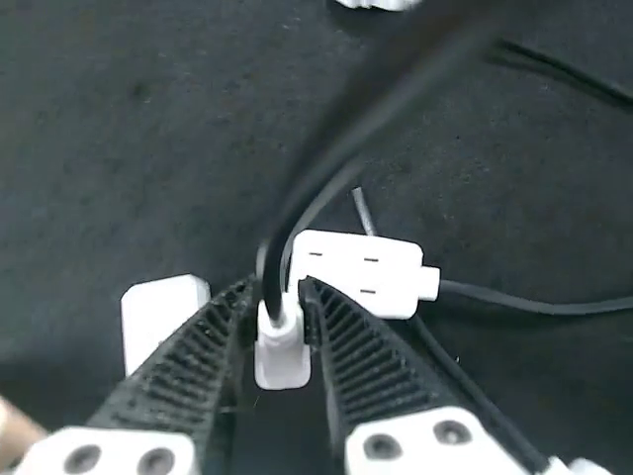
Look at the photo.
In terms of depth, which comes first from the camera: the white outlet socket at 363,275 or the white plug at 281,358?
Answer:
white plug
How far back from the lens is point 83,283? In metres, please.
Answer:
0.207
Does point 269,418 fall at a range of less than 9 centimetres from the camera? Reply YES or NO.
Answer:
NO.
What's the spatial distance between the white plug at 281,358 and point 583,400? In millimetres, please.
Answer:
126
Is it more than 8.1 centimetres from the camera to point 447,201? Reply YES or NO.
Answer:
YES.
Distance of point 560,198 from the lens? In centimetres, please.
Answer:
18.9
